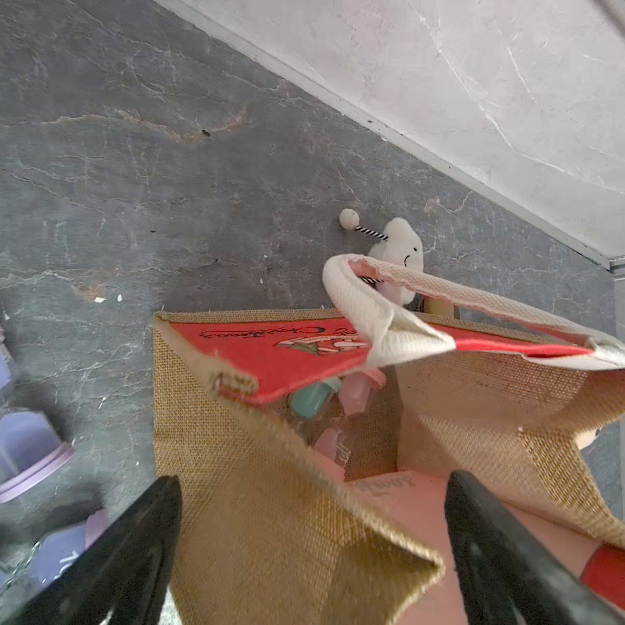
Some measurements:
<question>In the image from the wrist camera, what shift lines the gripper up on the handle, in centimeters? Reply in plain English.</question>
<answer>Needs 2.9 centimetres to the right and 2.7 centimetres up to point at the handle.</answer>
